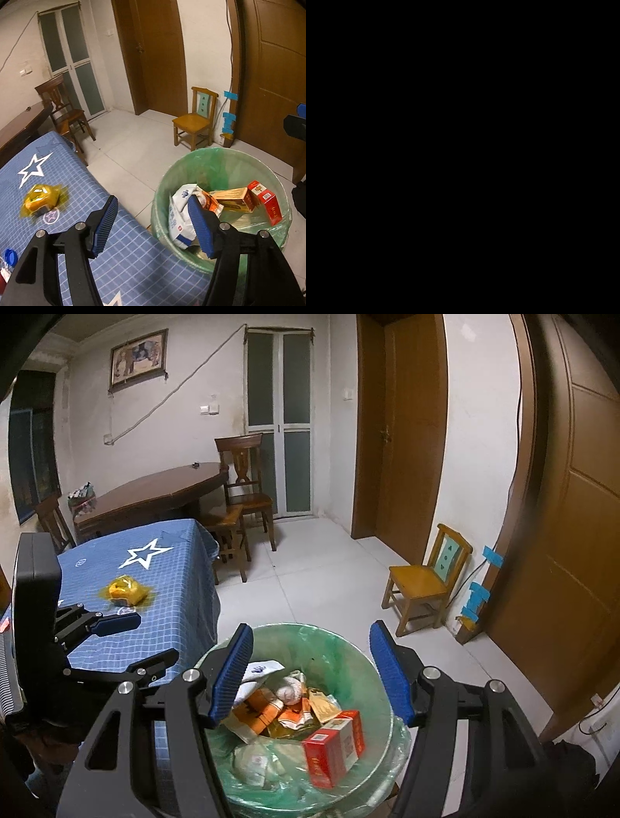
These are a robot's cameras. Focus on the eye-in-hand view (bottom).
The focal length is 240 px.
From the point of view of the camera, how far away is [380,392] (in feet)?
4.732

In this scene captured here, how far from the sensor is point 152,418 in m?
1.450

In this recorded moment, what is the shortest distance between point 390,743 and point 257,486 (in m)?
2.213

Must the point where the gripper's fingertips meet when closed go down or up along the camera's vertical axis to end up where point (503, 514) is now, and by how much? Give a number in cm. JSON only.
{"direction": "up", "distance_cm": 27.5}

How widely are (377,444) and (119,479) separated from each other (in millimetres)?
2413

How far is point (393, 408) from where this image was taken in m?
1.425

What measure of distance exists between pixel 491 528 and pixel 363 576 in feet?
3.116

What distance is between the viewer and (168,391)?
1375 millimetres

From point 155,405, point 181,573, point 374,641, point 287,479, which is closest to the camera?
point 374,641

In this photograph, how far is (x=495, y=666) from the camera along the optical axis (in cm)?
90.5

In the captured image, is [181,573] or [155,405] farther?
[155,405]

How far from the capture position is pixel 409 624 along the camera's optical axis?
1.214 metres

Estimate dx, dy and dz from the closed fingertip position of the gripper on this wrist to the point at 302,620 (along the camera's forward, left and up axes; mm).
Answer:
(1158, 55, -234)

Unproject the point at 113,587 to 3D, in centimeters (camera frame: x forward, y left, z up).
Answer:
(31.8, 36.2, -3.1)

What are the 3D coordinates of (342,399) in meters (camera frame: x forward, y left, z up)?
(1.717, -0.262, 1.537)

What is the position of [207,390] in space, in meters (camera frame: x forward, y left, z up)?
(1.515, 0.942, 1.628)

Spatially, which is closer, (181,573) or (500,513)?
(181,573)

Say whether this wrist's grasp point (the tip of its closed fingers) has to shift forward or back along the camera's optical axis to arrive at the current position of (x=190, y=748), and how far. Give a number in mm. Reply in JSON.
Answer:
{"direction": "back", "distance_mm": 86}

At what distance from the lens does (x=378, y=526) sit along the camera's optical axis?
6.731 ft

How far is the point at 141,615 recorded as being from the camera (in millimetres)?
314

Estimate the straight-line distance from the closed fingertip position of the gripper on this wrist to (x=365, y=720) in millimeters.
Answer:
191

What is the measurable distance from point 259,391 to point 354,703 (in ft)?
7.977

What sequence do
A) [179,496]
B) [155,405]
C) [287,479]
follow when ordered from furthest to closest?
[287,479] → [155,405] → [179,496]

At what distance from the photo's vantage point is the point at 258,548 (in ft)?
6.461

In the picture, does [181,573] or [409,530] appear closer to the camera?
[181,573]

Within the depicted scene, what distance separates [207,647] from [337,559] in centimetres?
150.0

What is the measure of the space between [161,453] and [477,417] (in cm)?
238.3
